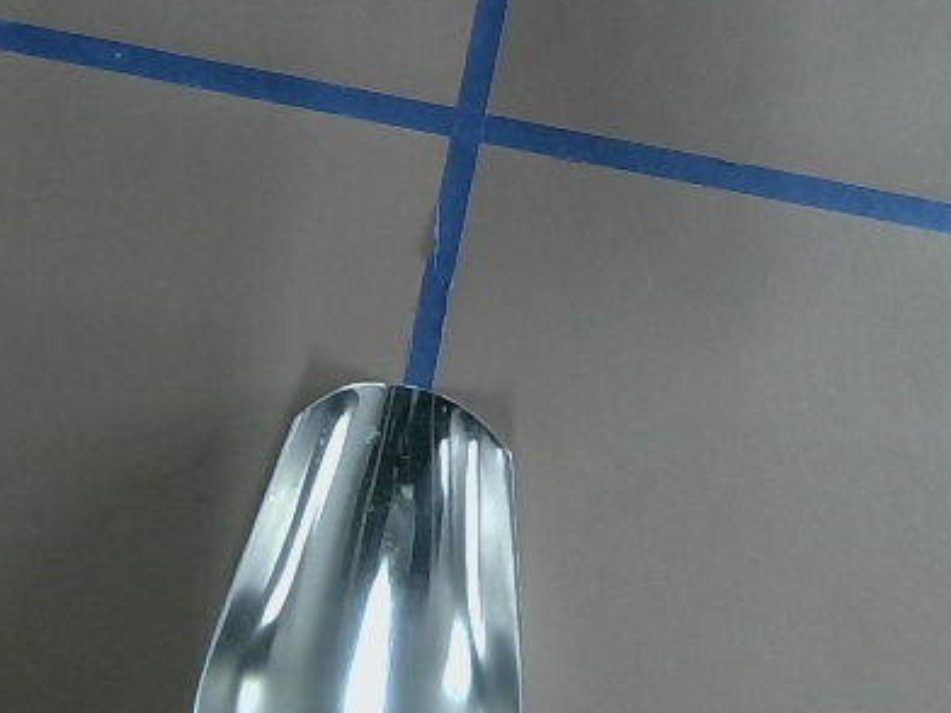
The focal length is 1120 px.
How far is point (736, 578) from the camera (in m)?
0.375
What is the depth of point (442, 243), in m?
0.374
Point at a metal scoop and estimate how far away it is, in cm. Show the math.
Pixel: (357, 704)
Edge pixels: (221, 611), (517, 611)
Size in pixels = 517 − 221 = 296 px
True size ≈ 9.3 cm
Distance = focal length × true size / size in pixels = 1120 × 9.3 / 296 = 35.2 cm
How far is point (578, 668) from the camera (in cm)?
37.3
